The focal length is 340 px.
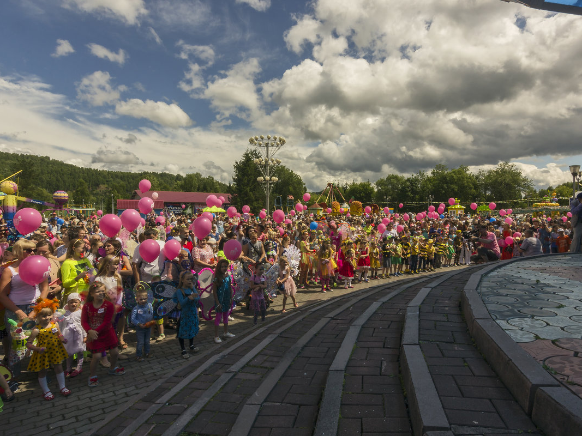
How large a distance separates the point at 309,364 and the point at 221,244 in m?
4.83

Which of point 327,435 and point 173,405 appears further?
point 173,405

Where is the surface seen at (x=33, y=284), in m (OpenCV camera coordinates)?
(-3.39, 0.88, 4.58)

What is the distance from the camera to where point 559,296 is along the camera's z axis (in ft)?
14.9

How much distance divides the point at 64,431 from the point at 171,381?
43.1 inches

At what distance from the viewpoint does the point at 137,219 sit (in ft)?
23.9

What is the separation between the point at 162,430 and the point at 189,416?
235 millimetres

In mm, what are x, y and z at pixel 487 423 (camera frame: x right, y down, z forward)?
(1358, 1420, 2319)

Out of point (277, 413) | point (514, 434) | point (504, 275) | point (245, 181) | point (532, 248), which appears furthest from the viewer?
point (245, 181)

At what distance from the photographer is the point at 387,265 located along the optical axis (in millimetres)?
11799

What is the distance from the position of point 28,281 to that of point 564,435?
220 inches

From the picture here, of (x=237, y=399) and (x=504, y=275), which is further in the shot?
(x=504, y=275)

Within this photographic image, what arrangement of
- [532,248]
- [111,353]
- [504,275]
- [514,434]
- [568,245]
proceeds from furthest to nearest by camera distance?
[568,245], [532,248], [504,275], [111,353], [514,434]

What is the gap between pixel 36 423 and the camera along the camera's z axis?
11.9 feet

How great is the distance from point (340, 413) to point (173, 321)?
4795 mm

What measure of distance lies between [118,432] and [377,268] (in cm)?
963

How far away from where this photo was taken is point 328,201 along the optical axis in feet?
181

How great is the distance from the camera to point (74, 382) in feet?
15.1

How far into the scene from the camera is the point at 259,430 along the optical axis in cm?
281

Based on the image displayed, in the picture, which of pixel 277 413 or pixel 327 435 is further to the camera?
pixel 277 413

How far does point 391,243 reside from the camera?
11.7 m

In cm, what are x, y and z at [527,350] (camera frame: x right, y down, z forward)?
(202, 114, 285)

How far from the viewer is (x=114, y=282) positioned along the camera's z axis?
5.11 meters
